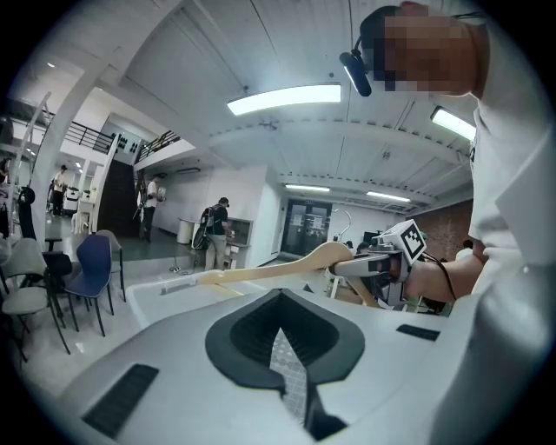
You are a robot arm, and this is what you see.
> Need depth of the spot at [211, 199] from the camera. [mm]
3707
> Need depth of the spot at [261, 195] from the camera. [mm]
3252
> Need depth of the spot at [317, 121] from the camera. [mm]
1628
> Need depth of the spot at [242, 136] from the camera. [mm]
2048
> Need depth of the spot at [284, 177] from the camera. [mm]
3817
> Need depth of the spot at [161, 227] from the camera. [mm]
4563
